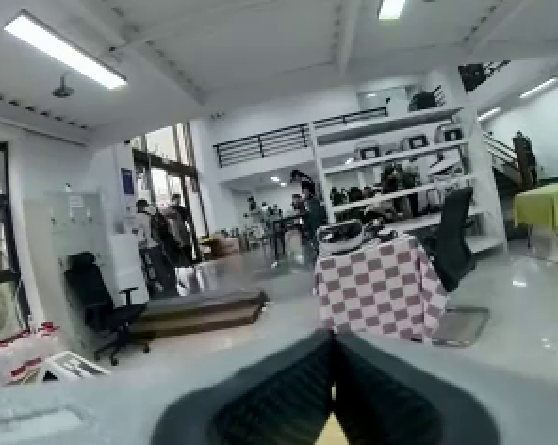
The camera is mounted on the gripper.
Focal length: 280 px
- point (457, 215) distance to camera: 162 centimetres
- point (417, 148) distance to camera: 302 centimetres
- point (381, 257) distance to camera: 160 centimetres
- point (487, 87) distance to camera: 400 centimetres
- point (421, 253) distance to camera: 155 centimetres
